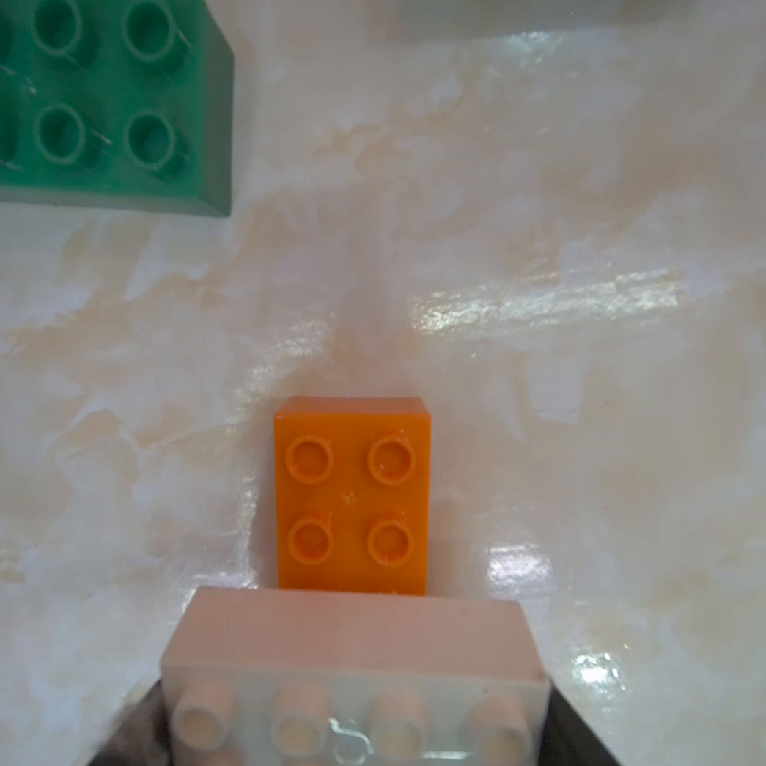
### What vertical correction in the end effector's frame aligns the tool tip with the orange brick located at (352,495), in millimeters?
Up by 32 mm.

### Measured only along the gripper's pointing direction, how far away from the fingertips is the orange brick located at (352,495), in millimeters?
21 mm.

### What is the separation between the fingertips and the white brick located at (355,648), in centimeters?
2.6 cm.

